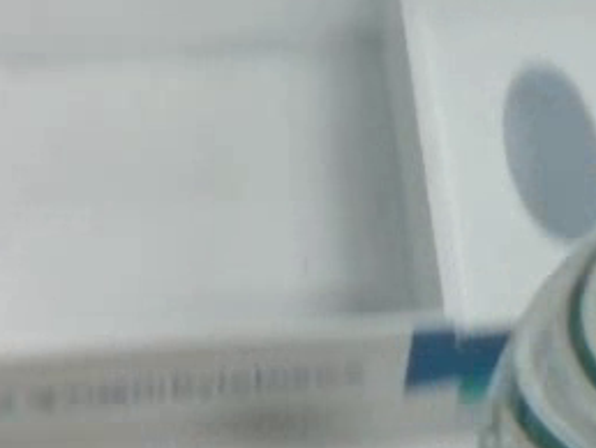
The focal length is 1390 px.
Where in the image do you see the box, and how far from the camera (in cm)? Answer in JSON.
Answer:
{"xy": [183, 206], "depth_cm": 62.8}

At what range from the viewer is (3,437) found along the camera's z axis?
0.55m

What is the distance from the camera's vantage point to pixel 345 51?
2.193ft

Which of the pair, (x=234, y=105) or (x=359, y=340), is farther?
(x=234, y=105)

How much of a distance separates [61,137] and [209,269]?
0.10 m

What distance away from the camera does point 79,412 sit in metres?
0.54

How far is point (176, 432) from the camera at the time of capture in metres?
0.57

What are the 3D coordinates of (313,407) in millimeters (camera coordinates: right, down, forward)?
(6, 73, 555)

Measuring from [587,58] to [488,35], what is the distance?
43 mm

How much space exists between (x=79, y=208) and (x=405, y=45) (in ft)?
0.53

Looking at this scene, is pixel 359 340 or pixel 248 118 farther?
pixel 248 118

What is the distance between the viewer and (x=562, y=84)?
1.882ft

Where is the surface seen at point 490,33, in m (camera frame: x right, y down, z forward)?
(0.081, -0.081, 0.586)

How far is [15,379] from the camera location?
506mm

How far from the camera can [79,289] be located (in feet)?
2.00

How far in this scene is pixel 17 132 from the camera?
0.65m

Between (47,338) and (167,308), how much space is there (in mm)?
50
